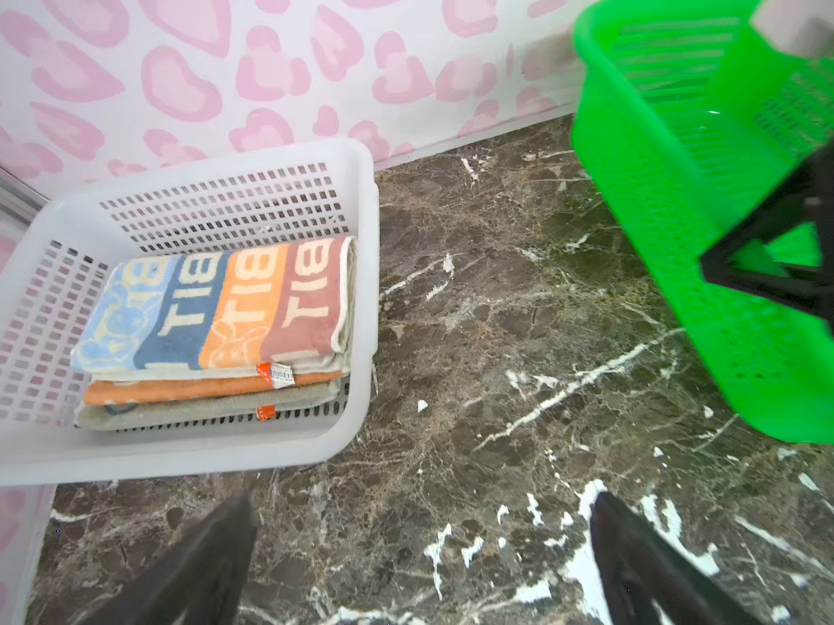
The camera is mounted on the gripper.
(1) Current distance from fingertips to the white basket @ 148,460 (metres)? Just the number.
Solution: 0.220
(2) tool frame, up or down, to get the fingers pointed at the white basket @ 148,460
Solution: down
